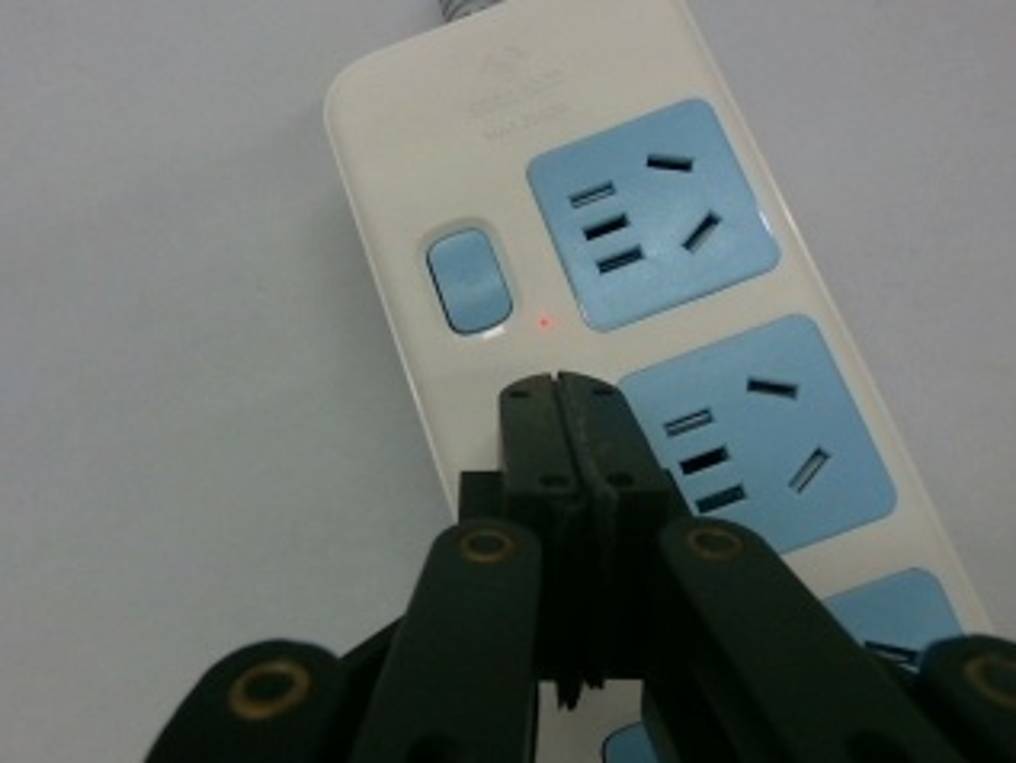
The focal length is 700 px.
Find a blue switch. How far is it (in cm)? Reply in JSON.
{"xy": [469, 280], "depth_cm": 12.1}
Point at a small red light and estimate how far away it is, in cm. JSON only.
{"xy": [543, 325], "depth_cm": 11.7}
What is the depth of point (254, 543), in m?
0.144
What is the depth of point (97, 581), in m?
0.146
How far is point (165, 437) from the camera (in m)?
0.151
